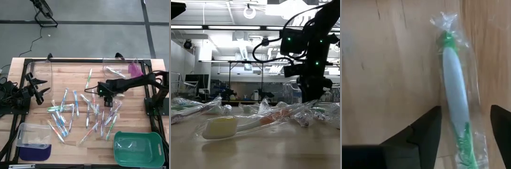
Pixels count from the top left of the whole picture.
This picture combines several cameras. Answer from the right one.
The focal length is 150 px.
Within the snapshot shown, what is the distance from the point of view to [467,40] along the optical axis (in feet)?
0.32

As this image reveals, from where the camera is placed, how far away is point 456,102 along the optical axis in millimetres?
100

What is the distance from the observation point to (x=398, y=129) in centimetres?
10.8

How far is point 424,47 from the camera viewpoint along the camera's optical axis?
10.0 centimetres

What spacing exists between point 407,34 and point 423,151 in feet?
0.23

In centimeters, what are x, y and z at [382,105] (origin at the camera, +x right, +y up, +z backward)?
(-2.8, -1.4, -10.6)

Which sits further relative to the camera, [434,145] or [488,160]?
[488,160]

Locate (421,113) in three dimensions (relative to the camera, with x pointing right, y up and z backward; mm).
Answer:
(-3, -19, -106)

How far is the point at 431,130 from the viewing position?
7.5 centimetres

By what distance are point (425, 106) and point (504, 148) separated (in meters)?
0.05

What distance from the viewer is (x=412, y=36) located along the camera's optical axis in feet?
0.33

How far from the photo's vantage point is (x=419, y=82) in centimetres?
10.3

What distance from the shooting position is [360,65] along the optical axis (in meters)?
0.10

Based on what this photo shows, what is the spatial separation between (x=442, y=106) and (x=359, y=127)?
5.5cm

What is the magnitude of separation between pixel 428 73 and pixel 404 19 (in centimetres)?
3.6

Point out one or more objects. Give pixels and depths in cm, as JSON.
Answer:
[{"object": "wrapped green-and-white toothbrush", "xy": [456, 101], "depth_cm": 10.0}]
